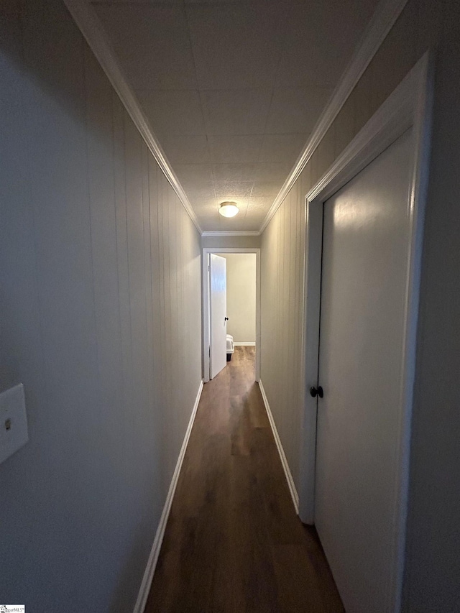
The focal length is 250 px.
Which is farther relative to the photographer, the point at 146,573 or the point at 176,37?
the point at 146,573

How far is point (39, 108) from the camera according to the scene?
56cm

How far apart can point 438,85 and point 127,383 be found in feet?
4.27

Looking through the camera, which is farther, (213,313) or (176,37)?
(213,313)

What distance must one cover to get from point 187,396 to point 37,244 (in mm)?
2228

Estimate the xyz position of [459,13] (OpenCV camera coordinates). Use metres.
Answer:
(0.47, -0.60, 0.51)

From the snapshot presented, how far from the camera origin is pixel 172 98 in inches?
40.6

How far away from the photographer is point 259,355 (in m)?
3.79

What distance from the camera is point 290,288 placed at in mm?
1902

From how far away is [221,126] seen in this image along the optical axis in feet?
4.00

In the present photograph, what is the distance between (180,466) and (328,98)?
252 centimetres

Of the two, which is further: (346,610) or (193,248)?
(193,248)

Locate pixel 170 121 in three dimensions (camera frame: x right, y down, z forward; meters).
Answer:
(-0.28, -0.87, 1.18)

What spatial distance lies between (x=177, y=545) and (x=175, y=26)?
91.9 inches

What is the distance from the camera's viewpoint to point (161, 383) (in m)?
1.54

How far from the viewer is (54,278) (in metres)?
0.60

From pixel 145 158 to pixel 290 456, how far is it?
2.18 metres

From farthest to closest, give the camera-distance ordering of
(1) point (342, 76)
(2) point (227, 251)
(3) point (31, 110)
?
(2) point (227, 251) → (1) point (342, 76) → (3) point (31, 110)

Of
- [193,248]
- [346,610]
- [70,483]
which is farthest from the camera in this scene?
[193,248]

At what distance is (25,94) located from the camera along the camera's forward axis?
0.52 m

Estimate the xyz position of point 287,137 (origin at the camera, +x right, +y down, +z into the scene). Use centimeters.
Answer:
(30, -89, 132)

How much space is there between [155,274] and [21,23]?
102 centimetres

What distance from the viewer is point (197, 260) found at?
331 centimetres
